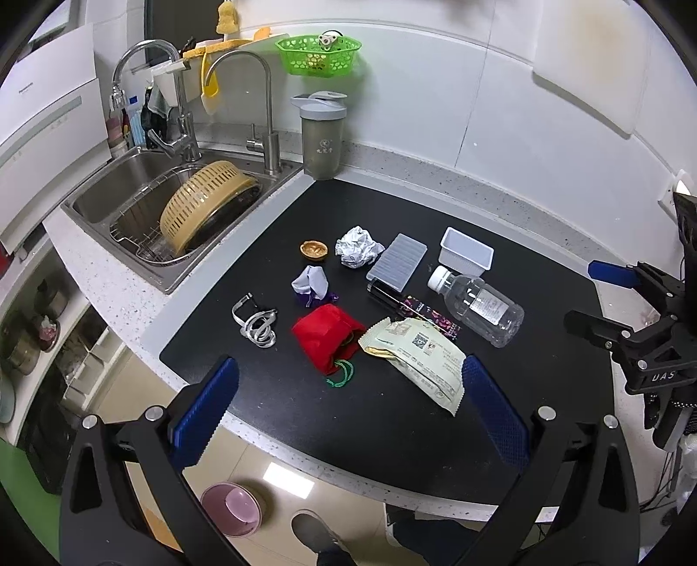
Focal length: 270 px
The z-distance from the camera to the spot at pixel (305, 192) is 48.2 centimeters.
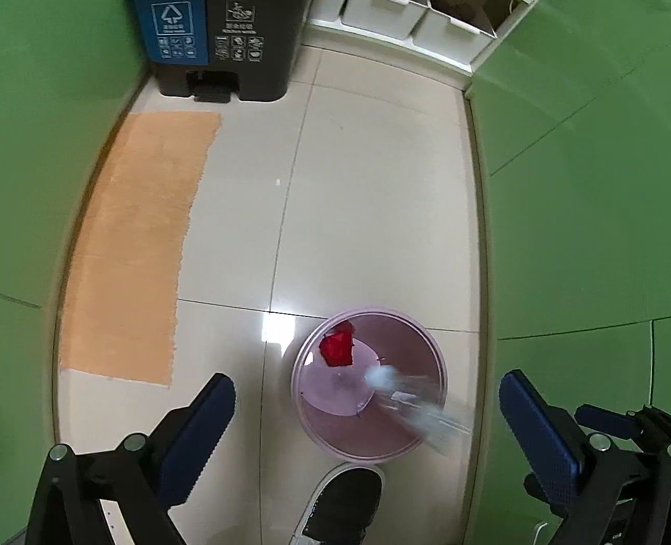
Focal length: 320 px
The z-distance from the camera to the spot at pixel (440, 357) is 40.0 centimeters.
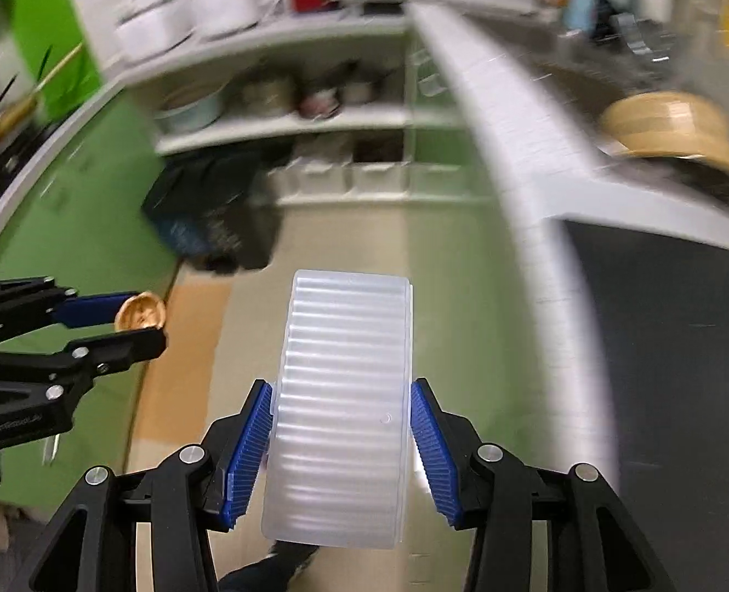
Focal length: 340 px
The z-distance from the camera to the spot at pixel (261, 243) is 111.1 centimeters.
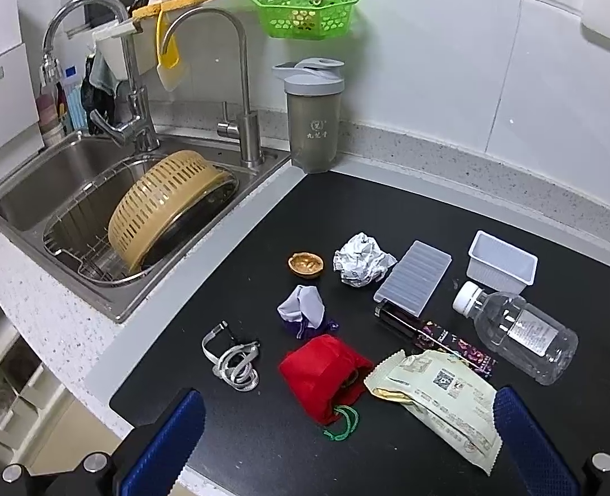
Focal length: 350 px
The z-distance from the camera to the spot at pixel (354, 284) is 35.2 centimeters.
